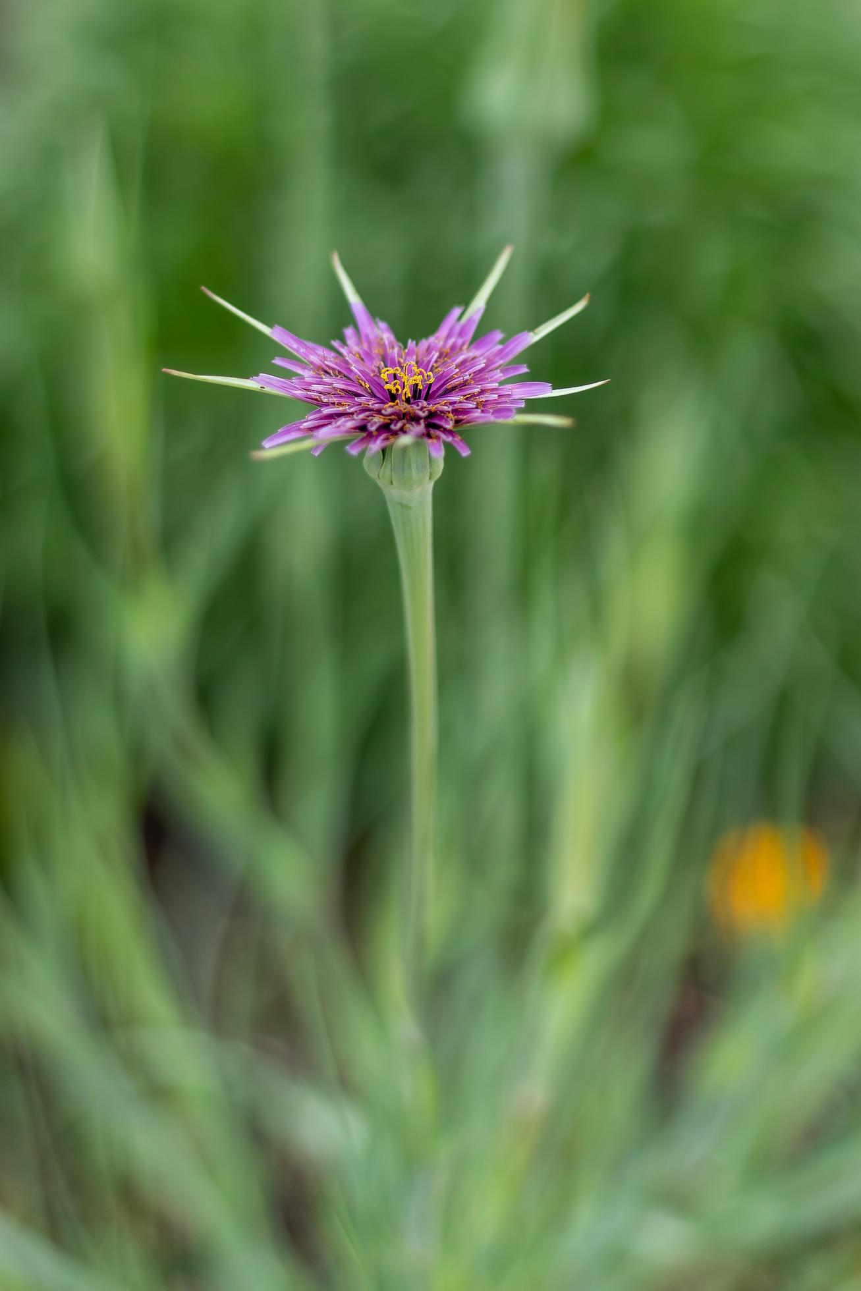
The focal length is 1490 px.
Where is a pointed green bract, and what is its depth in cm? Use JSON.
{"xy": [224, 381], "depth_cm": 19.4}
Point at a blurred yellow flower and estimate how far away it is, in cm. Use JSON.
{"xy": [765, 877], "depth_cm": 51.4}
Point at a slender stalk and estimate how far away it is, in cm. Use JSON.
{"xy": [419, 630], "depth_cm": 21.8}
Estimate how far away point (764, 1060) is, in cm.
34.4
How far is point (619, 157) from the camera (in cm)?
51.3
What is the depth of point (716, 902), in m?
0.518
